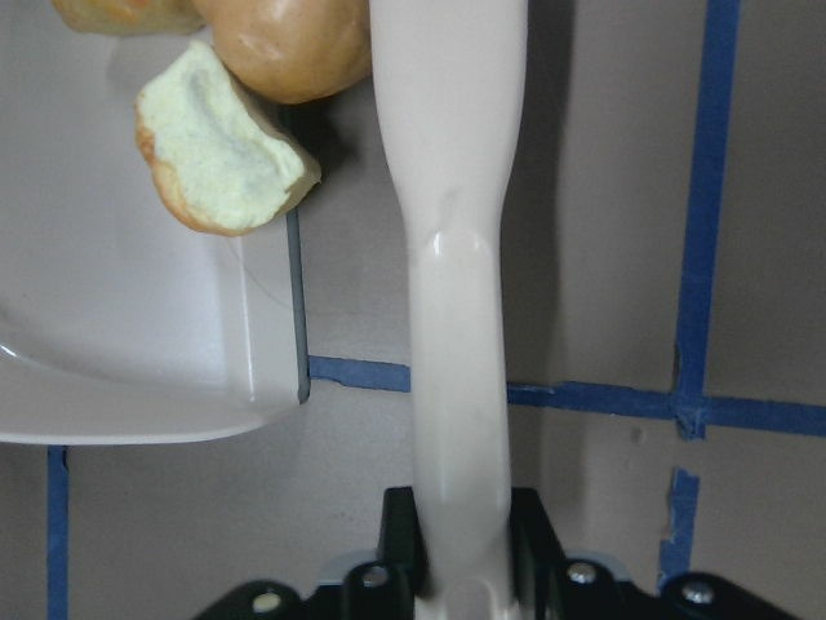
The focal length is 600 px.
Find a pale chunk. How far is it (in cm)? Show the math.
Pixel: (221, 150)
Edges: (147, 83), (272, 219)
Size in the image = sqrt((272 - 147)^2 + (219 - 83)^2) = 185 px
Actual size ≈ 5.8 cm
Depth = focal length * actual size / size in the image = 600 * 5.8 / 185 = 18.8 cm
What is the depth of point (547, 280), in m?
0.205
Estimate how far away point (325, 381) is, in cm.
22.3
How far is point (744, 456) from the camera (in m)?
0.198
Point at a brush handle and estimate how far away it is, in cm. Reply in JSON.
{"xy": [453, 257], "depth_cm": 14.0}
